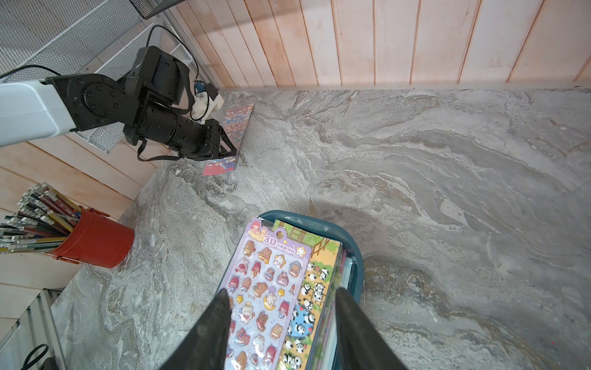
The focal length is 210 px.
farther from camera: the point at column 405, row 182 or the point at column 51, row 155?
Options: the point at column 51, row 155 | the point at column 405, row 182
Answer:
the point at column 51, row 155
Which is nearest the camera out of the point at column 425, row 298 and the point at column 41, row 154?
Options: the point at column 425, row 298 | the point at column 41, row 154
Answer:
the point at column 425, row 298
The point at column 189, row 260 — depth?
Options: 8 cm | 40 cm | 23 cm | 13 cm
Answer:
40 cm
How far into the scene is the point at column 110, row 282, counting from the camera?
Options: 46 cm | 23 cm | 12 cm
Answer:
46 cm
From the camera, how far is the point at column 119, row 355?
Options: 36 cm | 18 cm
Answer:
36 cm
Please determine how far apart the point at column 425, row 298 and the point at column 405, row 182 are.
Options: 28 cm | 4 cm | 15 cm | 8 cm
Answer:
15 cm
